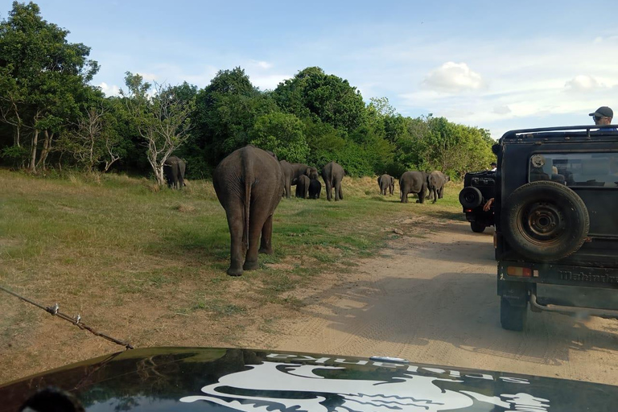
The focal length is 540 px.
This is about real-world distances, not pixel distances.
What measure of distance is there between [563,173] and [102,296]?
18.9ft

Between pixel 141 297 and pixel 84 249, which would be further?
pixel 84 249

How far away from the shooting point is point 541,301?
6.05 m

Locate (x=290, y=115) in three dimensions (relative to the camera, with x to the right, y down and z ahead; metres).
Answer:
(-1.05, -5.03, 29.89)

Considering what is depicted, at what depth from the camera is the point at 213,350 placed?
2789 mm

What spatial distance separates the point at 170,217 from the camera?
562 inches

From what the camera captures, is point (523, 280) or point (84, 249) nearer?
point (523, 280)

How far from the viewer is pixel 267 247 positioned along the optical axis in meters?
10.5

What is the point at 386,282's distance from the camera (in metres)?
9.15

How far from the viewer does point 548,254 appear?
5535 millimetres

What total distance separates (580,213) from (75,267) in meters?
6.66

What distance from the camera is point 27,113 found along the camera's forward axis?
26.0 metres

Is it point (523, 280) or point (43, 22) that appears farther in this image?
point (43, 22)

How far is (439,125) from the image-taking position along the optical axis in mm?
63438

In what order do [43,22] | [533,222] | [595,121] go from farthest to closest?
[43,22] → [595,121] → [533,222]

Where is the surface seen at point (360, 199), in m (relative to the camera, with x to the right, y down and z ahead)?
(2.72, -0.36, 28.59)

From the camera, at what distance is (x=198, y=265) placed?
9148 millimetres

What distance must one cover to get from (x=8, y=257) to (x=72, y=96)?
64.9ft

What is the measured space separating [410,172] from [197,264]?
65.2 feet

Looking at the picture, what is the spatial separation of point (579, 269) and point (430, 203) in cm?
2279

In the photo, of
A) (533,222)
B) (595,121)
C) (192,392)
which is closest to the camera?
(192,392)

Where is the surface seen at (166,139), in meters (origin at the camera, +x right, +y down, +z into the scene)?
(-6.58, -3.06, 24.77)

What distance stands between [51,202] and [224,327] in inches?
412
